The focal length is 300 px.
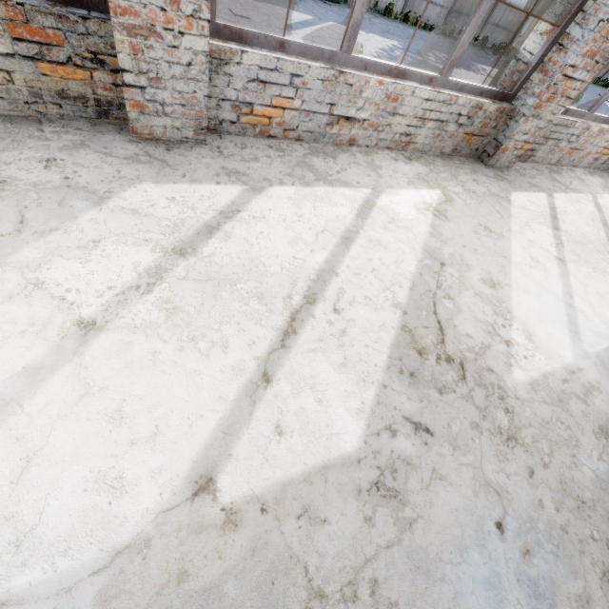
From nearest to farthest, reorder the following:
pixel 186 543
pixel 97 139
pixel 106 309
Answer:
pixel 186 543, pixel 106 309, pixel 97 139

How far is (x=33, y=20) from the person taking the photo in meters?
1.94

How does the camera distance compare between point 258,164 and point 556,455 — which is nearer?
point 556,455

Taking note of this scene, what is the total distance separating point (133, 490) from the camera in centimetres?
127

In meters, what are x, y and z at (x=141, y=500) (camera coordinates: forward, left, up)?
(1.26, 0.68, -0.81)

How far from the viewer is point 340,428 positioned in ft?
5.47

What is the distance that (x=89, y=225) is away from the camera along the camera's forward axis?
194 cm

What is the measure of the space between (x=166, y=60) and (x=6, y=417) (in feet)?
7.89

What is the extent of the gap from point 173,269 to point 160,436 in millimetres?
995

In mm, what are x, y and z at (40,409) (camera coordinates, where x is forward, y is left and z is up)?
(1338, 1160, -462)

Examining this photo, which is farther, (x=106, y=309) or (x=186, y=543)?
(x=106, y=309)

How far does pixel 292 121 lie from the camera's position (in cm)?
307

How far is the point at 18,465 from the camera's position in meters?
1.22

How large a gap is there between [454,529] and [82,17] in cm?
378

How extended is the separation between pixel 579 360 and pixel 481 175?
2754mm

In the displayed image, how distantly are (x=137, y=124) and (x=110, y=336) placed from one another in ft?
6.07

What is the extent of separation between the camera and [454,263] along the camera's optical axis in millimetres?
2842

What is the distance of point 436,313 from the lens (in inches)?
94.2

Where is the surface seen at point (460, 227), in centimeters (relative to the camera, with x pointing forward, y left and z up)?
(323, -165, 81)

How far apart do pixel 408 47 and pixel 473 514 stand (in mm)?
16414

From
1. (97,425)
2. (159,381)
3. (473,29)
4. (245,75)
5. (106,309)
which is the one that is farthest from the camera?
(473,29)

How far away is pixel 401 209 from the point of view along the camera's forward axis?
3.10 metres

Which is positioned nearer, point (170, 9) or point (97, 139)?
point (170, 9)
